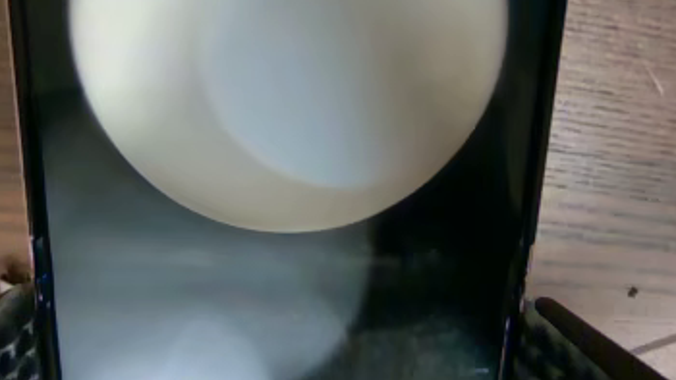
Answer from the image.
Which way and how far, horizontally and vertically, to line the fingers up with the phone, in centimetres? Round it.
right 1 cm, up 1 cm
